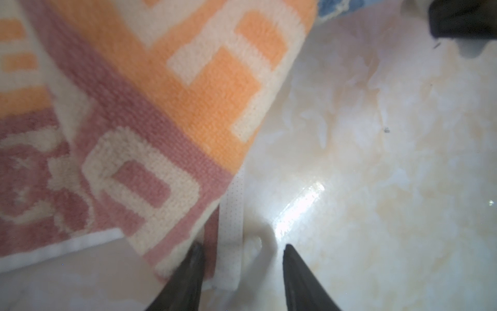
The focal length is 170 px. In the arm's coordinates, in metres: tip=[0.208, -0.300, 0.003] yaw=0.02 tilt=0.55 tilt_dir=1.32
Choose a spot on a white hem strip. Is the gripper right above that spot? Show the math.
White hem strip: at (231, 228)
Going straight down, the gripper lands at: (241, 254)
Offset right in the picture ≈ -0.005 m
Offset up in the picture ≈ 0.013 m
Picture right, in the arm's axes = (cos(yaw), sin(yaw)) = (cos(0.02), sin(0.02)) = (1.000, 0.020)
Picture up, in the arm's axes = (-sin(yaw), cos(yaw)) = (-0.020, 1.000)
Move = offset right * picture right + offset up * picture up = -0.005 * (1.000, 0.020) + 0.013 * (-0.020, 1.000) = (-0.005, 0.013) m
Goal = tip + move = (0.208, -0.300) + (-0.005, 0.013) = (0.203, -0.287) m
Length of the move = sqrt((-0.005)^2 + 0.013^2) = 0.014 m
Lined up (within 0.02 m)? 0.014 < 0.02, so yes
